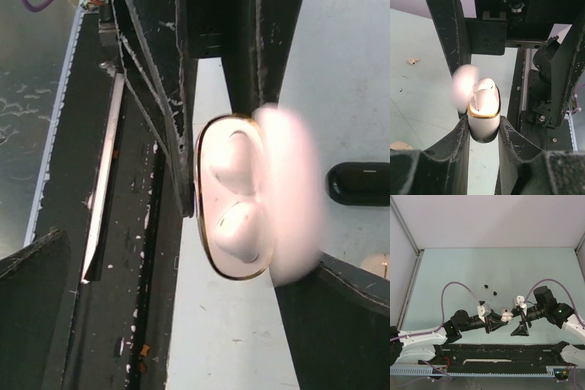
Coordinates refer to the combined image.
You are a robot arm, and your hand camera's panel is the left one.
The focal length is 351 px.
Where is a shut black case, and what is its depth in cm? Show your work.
Pixel: (368, 183)
Endpoints: (368, 162), (368, 205)
Size in pixels = 205 − 162 = 43 px
Physical size ≈ 3.8 cm
Depth = focal length × physical size ÷ size in pixels = 351 × 3.8 ÷ 43 = 31.0 cm
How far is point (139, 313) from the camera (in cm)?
32.2
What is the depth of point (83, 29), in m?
0.436
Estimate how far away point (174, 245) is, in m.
0.337
